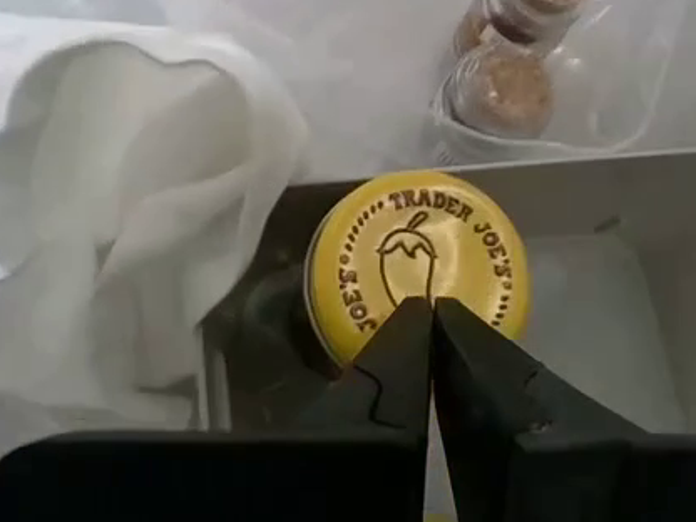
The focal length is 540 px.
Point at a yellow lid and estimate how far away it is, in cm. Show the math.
Location: (419, 240)
Edge pixels: (307, 278), (522, 244)
Size in the image = √((522 − 307)² + (278 − 244)²) = 218 px
Real size ≈ 4.7 cm
Distance from the camera = focal length × real size ÷ size in the image = 540 × 4.7 ÷ 218 = 11.6 cm
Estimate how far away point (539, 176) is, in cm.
17.7
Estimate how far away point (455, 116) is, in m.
0.20
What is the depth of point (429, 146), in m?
0.25
